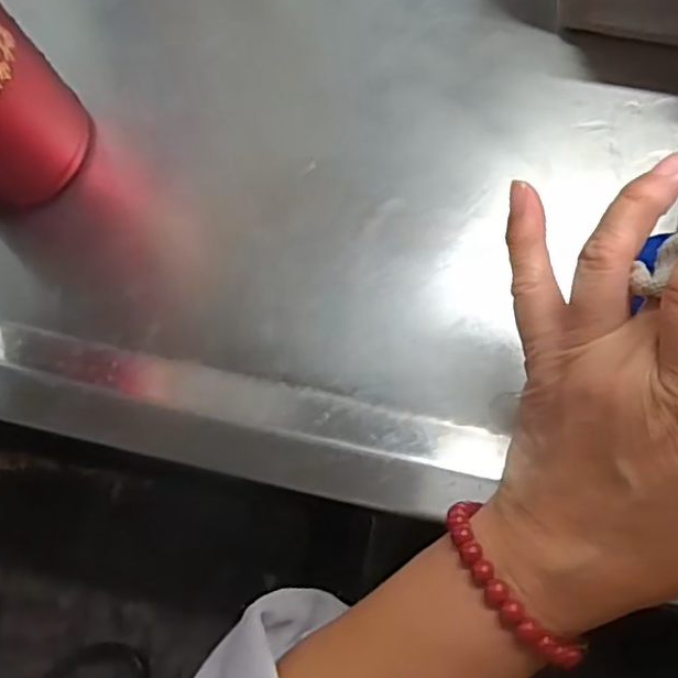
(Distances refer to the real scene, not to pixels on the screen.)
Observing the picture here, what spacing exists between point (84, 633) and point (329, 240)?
1.086ft

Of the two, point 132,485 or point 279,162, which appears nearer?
point 279,162

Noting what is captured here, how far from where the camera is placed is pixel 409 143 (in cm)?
35.9

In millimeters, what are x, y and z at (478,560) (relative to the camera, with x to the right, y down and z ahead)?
(47, 73, 232)

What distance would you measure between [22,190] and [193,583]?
0.274 meters

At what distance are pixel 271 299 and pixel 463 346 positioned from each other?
9.5 centimetres

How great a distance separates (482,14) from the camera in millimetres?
369

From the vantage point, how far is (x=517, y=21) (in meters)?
0.364

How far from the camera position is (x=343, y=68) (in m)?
0.374

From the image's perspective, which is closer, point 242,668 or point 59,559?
point 242,668

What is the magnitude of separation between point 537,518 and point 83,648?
0.394 meters

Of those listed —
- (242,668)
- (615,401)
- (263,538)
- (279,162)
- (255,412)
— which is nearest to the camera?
(615,401)

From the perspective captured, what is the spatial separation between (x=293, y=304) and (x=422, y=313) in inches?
2.43

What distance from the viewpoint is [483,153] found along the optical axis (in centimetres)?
35.3

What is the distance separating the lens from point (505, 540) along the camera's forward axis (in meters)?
0.234

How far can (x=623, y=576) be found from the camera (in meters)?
0.209

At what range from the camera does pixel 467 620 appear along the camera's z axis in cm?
22.9

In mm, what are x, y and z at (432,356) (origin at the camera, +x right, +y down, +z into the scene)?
(46, 8, 333)

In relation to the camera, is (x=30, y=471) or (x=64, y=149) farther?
(x=30, y=471)

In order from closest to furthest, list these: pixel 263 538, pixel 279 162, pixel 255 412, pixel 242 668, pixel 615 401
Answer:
pixel 615 401 → pixel 242 668 → pixel 255 412 → pixel 279 162 → pixel 263 538

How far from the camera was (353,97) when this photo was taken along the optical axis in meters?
0.370

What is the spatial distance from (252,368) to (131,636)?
10.42 inches

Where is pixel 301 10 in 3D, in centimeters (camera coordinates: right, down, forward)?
(-1.6, -17.2, 38.9)
